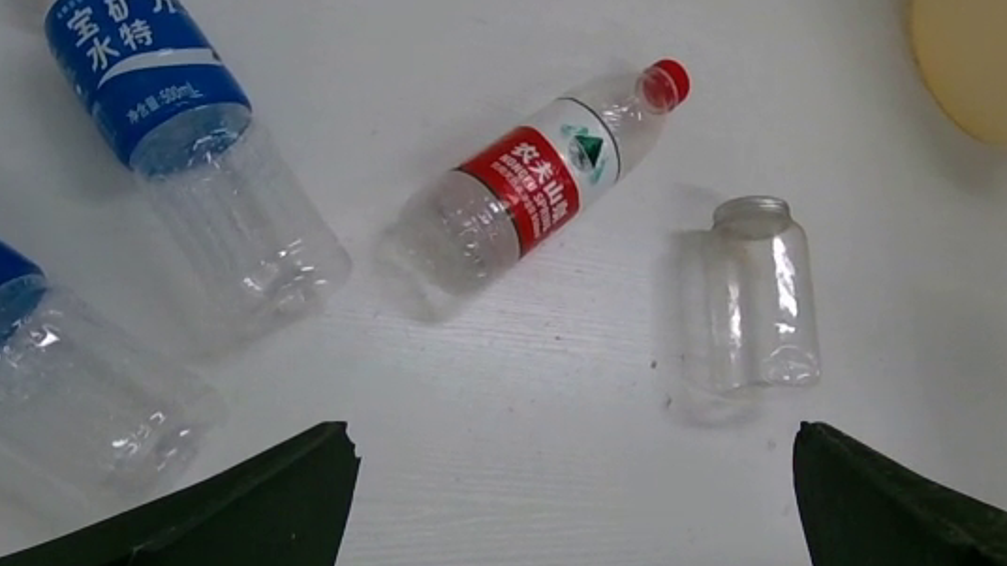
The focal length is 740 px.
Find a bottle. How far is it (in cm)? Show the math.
Position in the image: (170, 110)
Opposite edges: (114, 150), (238, 82)
Span in the image = sqrt((238 - 114)^2 + (150 - 82)^2) = 141 px
True span: about 6.3 cm
Depth = focal length * true span / span in the image = 740 * 6.3 / 141 = 33.1 cm
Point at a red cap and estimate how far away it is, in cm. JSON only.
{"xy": [666, 64], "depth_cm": 49.0}
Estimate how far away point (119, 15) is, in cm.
32.2
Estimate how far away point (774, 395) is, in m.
0.531
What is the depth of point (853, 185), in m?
0.618
